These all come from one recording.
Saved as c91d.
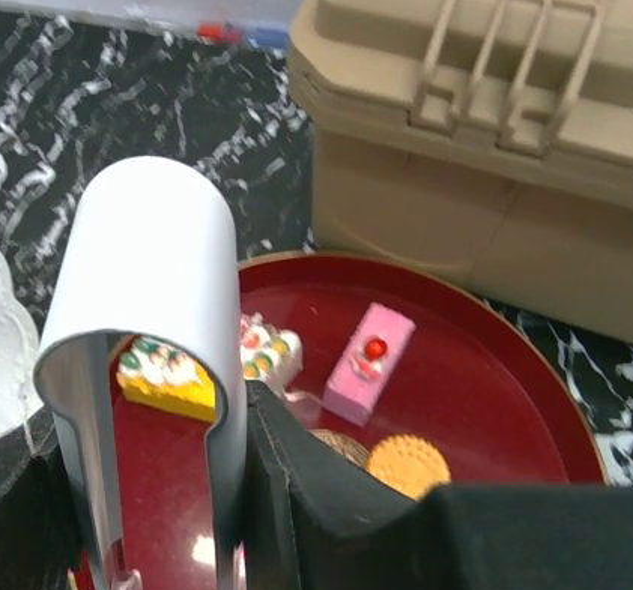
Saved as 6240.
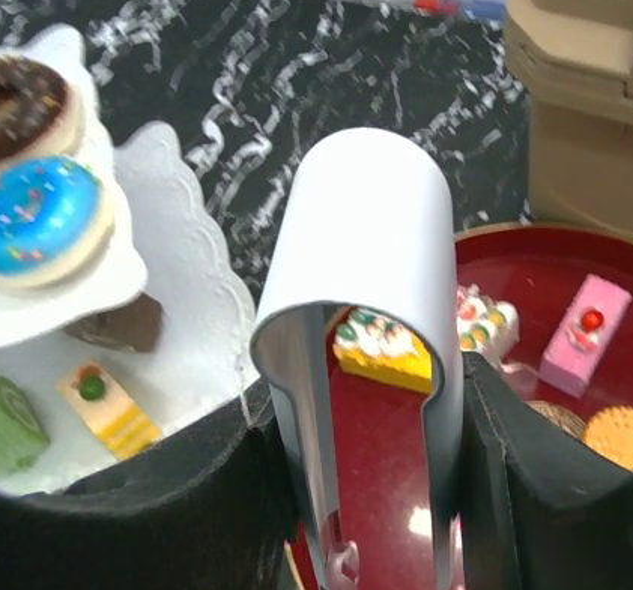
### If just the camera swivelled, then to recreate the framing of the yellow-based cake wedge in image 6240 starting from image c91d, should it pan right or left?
left

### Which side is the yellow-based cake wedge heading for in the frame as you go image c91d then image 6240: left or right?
right

